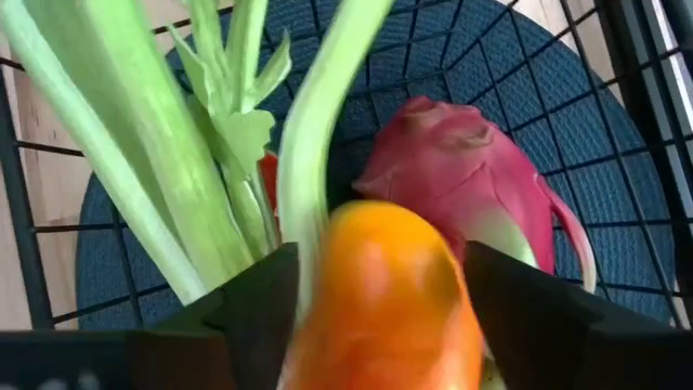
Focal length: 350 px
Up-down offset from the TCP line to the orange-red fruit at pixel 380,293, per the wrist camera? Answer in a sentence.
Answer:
Moving 0.5 inches down aligns it.
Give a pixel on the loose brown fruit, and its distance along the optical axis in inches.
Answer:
No loose brown fruit in view, so I can't say.
